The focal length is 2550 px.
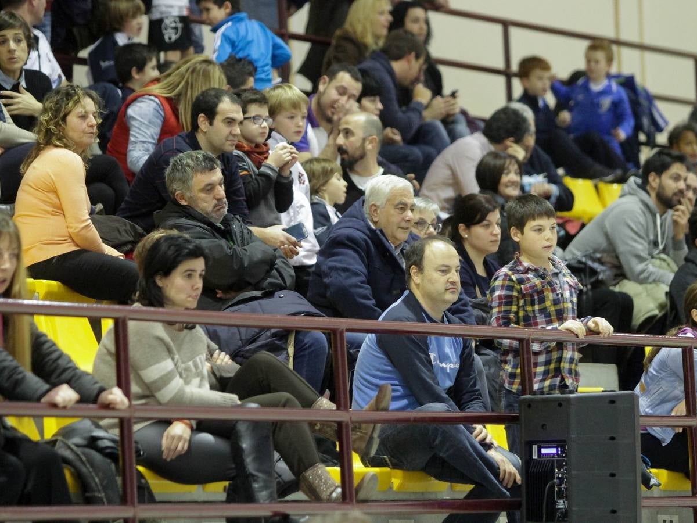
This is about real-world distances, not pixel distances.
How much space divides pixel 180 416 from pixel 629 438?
194 centimetres

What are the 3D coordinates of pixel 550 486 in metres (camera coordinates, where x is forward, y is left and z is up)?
(9.37, -0.74, -0.83)

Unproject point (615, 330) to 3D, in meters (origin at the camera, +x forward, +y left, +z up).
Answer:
(15.01, -1.57, -0.41)

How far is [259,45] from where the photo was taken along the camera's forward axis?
16404 mm

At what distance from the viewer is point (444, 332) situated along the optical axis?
9346mm

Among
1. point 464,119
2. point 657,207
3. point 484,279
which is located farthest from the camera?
point 464,119

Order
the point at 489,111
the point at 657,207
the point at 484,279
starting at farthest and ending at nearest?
the point at 489,111, the point at 657,207, the point at 484,279

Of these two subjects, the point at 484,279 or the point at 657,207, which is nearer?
the point at 484,279

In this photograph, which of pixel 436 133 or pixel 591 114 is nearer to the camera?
pixel 436 133

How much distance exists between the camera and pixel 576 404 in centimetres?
930

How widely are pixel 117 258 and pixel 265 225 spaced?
7.04 feet

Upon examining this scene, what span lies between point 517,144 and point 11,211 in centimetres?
635

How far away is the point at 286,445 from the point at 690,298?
4.01 m

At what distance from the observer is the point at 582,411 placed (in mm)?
9301

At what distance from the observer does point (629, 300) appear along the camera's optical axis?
15.1m

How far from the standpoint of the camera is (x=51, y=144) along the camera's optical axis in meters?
11.1

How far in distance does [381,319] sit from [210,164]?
142 centimetres

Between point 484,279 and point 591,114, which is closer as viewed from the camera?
point 484,279

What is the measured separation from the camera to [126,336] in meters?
7.95

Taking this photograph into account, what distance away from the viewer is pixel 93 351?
10.2m

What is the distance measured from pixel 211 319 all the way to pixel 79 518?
0.97 metres

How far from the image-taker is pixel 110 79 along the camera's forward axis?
15.7m

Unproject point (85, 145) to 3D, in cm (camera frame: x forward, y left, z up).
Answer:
(1140, 118, 52)
